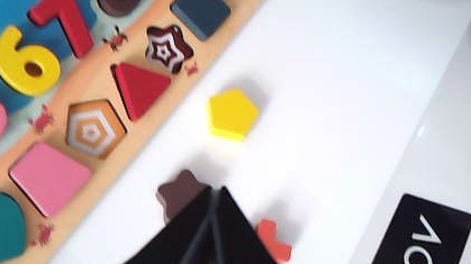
Operator: With x increasing rightward in the image, would sorting the list [the pink square at (46, 174), the red triangle at (141, 85)] by ascending x leave it unchanged?
Robot: Yes.
Operator: With image x growing to the right, if the target is the pink square at (46, 174) and the gripper is at the red triangle at (141, 85), is the error (target x minus gripper x) positive or negative?
Robot: Negative.
